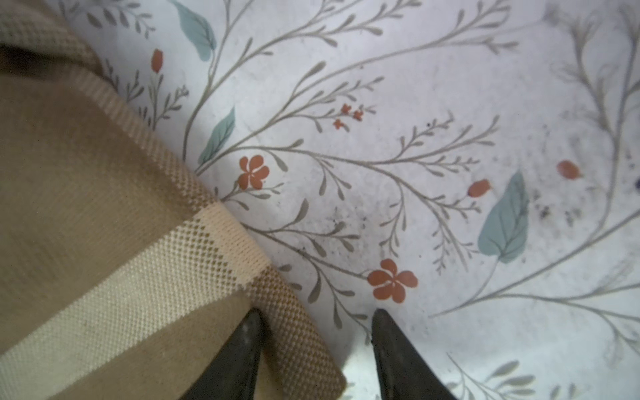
Q1. Which direction and how far sideways to align the fingertips with the brown cloth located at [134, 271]? A rough figure will do. Say it as you would aloud.
A1. Eight centimetres left.

